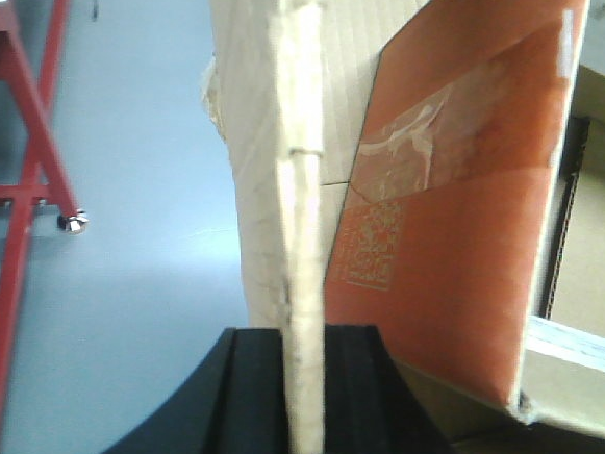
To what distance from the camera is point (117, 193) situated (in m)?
1.099

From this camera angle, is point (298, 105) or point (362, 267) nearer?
point (298, 105)

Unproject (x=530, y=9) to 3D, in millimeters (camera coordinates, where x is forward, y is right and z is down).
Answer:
(185, 81, -77)

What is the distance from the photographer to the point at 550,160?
0.166 metres

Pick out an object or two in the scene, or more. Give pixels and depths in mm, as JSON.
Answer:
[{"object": "box", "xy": [304, 195], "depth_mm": 88}]

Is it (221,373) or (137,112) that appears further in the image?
(137,112)

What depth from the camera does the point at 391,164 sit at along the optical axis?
256mm

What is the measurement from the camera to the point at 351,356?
3.84 inches

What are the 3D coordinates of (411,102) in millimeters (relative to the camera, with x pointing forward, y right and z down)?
(251, 53, -61)

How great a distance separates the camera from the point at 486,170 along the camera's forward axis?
0.189 metres

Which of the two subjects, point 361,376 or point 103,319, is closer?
point 361,376

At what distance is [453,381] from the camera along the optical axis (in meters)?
0.192

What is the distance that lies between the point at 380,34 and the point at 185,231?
86.0 centimetres

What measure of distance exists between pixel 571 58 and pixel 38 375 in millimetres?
1074

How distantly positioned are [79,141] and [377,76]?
98.3 centimetres

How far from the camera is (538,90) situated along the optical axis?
17.3 centimetres

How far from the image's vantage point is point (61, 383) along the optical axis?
99.7cm

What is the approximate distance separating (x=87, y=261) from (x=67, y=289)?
6.7cm
